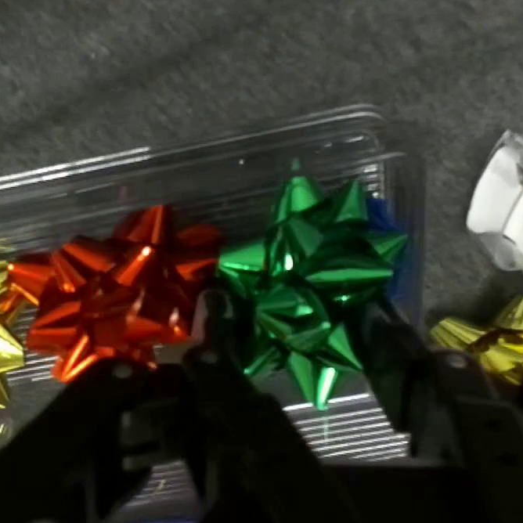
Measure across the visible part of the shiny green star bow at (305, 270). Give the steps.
Actual size ≈ 5.1 cm
Edge pixels: (270, 371), (332, 195)
Size in the image = √((332 - 270)² + (371 - 195)²) = 187 px
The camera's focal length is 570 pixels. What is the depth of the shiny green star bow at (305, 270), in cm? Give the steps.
Depth = focal length × actual size / size in the image = 570 × 5.1 / 187 = 15.5 cm
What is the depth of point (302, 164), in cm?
17.8
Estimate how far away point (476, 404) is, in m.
0.103
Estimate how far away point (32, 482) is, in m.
0.087
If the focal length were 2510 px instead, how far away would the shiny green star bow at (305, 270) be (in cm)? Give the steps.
Depth = focal length × actual size / size in the image = 2510 × 5.1 / 187 = 68.5 cm
